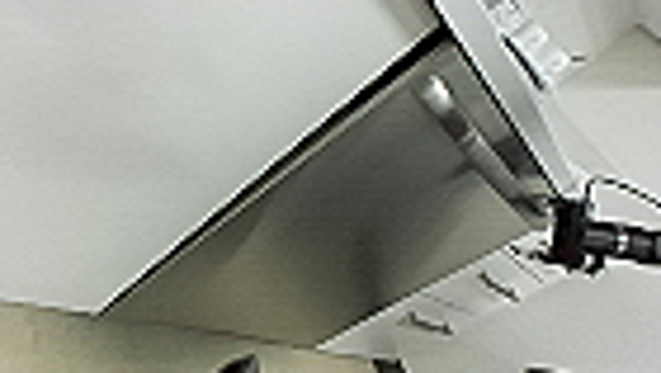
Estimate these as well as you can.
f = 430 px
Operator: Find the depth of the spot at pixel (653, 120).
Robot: I'd estimate 136.7 cm.
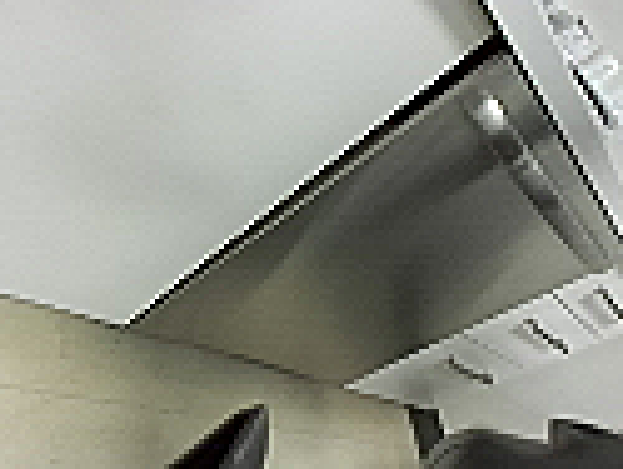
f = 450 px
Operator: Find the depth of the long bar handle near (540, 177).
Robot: I'd estimate 59.6 cm.
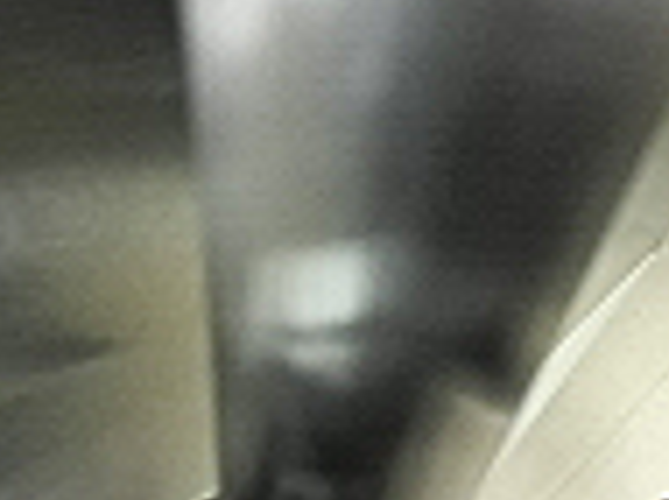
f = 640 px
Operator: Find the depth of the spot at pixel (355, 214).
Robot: I'd estimate 6.5 cm.
